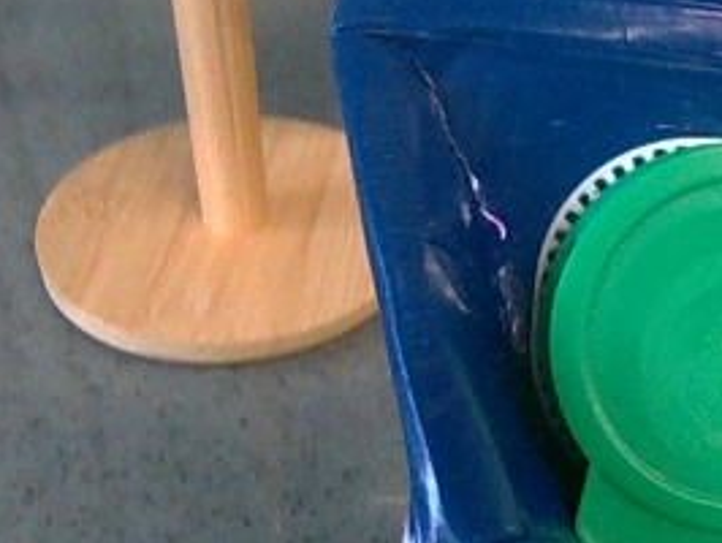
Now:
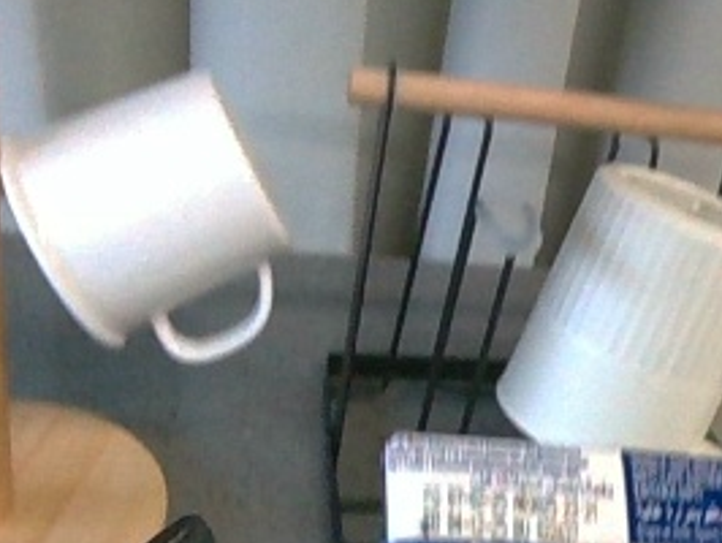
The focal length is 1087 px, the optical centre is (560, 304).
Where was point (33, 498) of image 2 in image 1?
[287, 201]
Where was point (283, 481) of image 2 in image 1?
hidden
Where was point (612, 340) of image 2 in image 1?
out of view
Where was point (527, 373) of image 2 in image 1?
out of view
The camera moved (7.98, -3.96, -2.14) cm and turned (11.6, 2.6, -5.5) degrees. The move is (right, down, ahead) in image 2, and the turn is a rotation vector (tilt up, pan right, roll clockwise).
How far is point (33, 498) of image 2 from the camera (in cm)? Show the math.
Same point in image 1: (287, 201)
Lens distortion: small
Without the rotation = (287, 201) rotated by (-11.6, -2.6, 5.5) degrees = (235, 393)
Shift in x = 235 − 33 = 202 px
Pixels from centre = 235 − 560 = -325 px
Depth = (focal length × move right − pixels from centre × move ahead) ÷ shift = (1087 × 7.98 − (-325) × (-2.14)) ÷ 202 = (8674.26 − 695.5) ÷ 202 = 7978.76 ÷ 202 = 39.5 cm
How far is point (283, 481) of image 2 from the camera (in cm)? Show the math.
Same point in image 1: hidden, so can't triangulate
Estimated depth ≈ 44.8 cm
